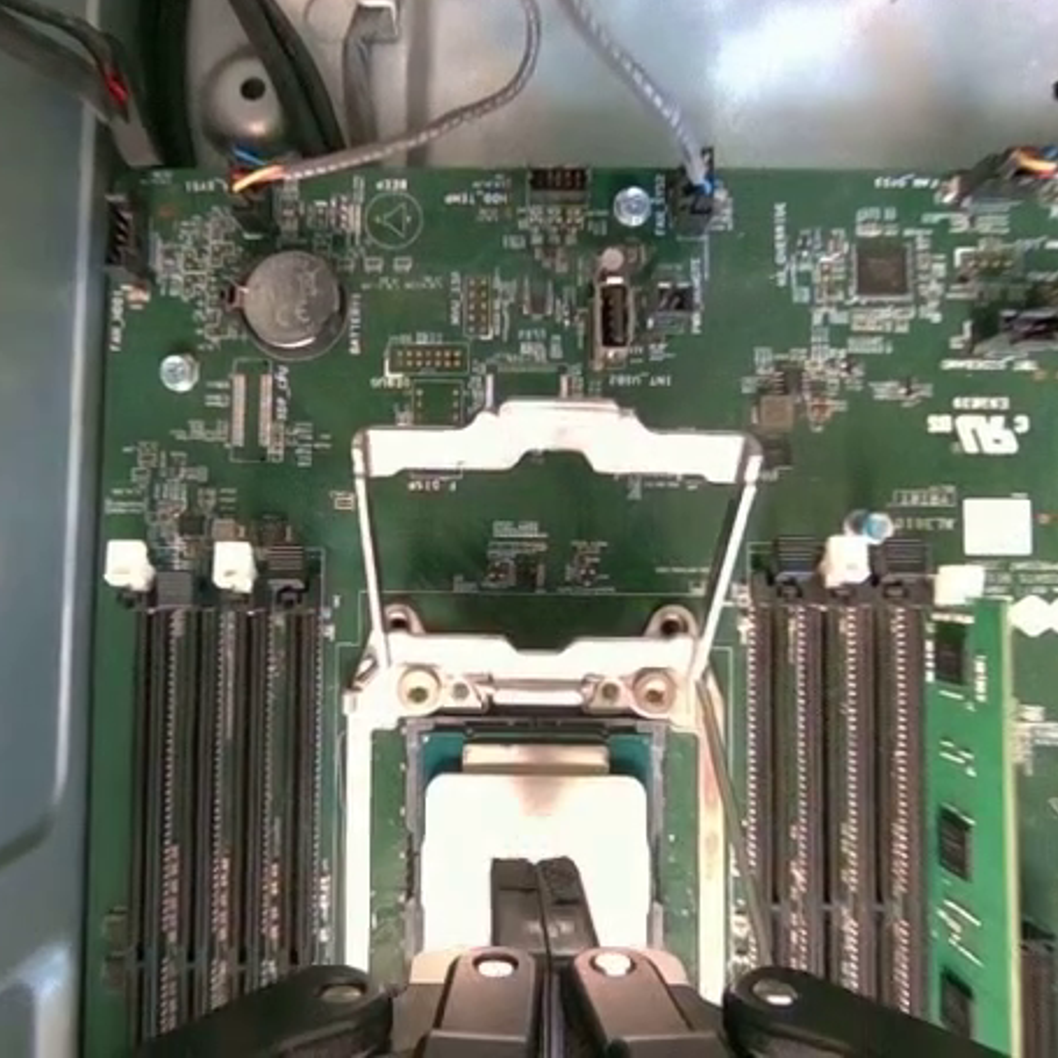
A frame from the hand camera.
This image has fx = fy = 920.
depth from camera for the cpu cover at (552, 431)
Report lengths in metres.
0.133 metres.
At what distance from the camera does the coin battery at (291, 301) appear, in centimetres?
Somewhere near 18.6 centimetres.
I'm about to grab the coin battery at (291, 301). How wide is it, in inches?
About 0.8 inches across.
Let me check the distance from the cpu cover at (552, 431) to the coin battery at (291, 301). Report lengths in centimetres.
7.9 centimetres or so.
